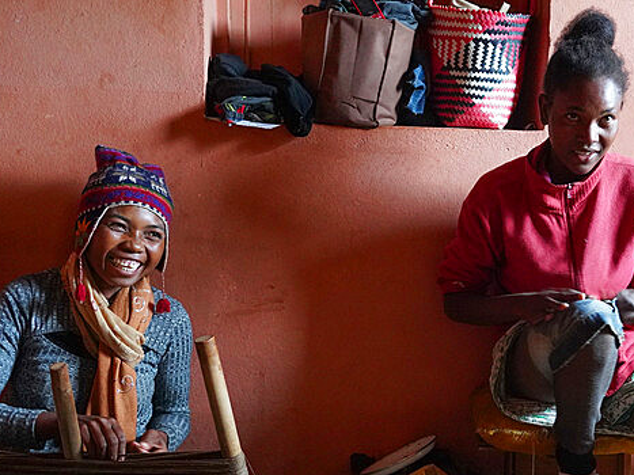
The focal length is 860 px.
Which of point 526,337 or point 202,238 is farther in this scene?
point 202,238

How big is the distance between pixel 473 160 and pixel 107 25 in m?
1.26

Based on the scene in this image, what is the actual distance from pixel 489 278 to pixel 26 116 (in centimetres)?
154

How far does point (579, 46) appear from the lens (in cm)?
248

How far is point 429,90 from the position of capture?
3.10 m

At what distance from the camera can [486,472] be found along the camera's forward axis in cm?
300

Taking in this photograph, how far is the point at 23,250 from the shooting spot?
2.91m

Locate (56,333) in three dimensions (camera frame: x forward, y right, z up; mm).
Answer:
(2458, -701, -266)

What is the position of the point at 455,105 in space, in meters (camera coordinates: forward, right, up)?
(3.00, 0.49, 0.46)

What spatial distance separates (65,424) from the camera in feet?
6.55

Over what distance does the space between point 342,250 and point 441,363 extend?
532 millimetres

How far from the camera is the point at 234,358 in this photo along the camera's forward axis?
296 cm

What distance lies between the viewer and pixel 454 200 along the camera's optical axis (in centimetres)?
298

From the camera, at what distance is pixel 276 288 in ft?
9.71

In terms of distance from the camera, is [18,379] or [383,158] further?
[383,158]

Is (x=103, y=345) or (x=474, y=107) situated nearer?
(x=103, y=345)

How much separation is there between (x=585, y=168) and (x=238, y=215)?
3.77 feet

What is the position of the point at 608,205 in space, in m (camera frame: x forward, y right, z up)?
(2.56, 0.89, 0.10)

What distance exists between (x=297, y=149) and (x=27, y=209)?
2.86 ft

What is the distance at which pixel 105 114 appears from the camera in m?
2.91

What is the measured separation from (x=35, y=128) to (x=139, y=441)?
3.59 feet
